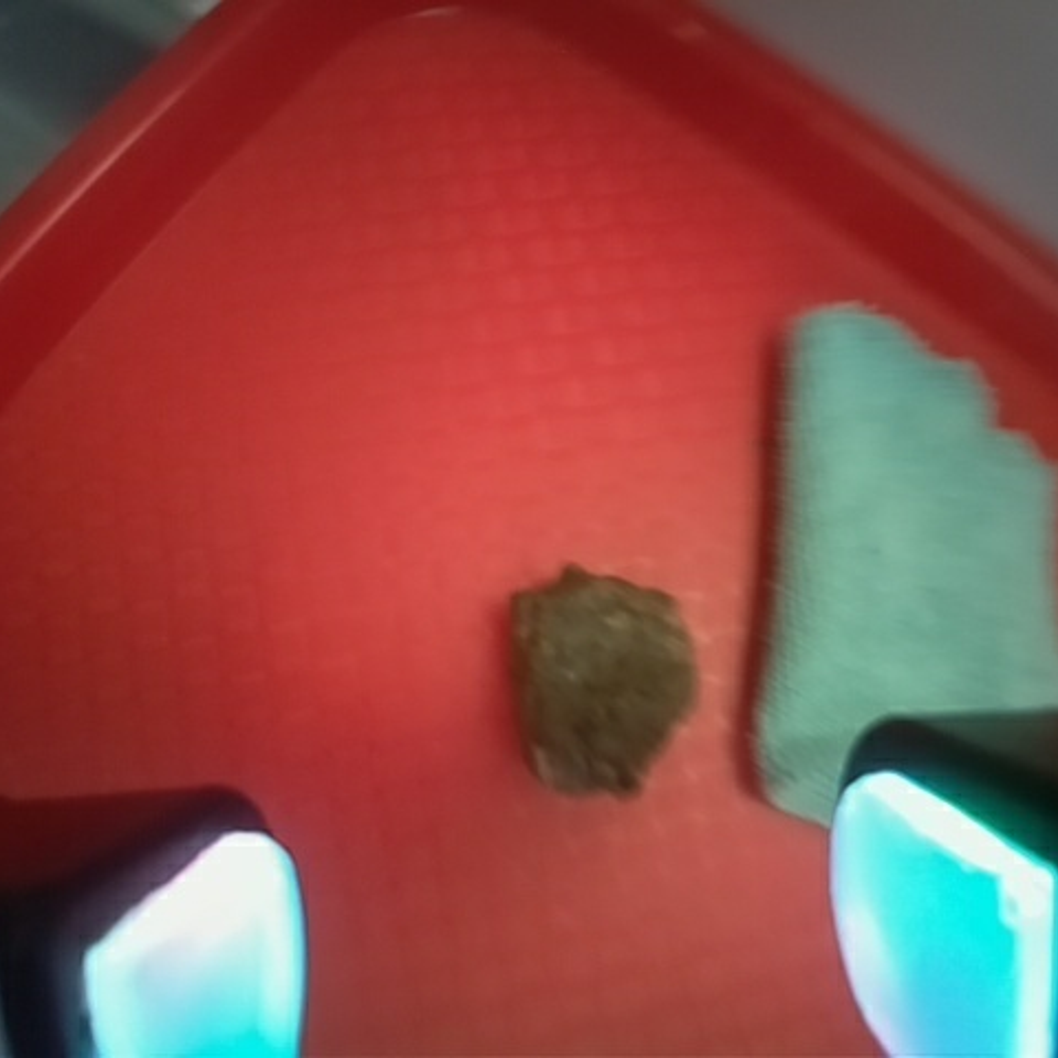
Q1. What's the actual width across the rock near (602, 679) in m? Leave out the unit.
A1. 0.032

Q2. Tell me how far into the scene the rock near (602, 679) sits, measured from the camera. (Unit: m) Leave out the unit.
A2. 0.122

